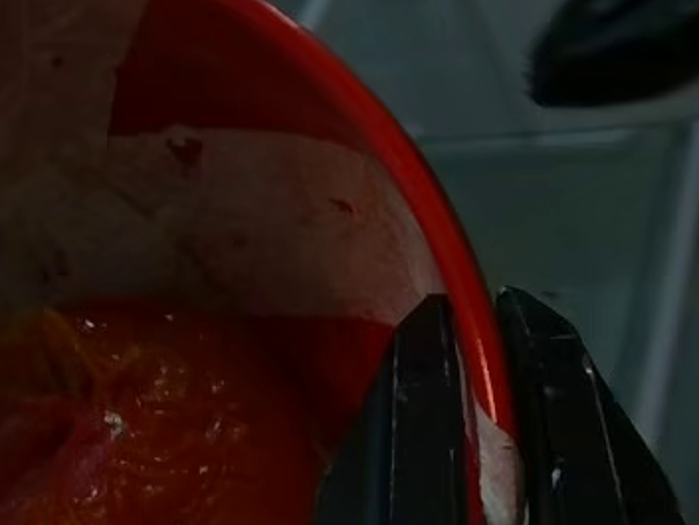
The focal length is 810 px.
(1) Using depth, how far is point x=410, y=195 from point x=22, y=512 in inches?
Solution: ~3.4 inches
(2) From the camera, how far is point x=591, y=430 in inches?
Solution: ~2.9 inches
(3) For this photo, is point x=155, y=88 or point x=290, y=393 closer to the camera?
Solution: point x=155, y=88
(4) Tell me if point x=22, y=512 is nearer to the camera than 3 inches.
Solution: no
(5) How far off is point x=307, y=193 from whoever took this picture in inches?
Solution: ~4.9 inches
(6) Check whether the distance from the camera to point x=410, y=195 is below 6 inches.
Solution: yes
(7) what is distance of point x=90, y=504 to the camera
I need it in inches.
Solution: ~4.9 inches
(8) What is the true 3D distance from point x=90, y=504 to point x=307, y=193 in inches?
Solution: ~2.2 inches
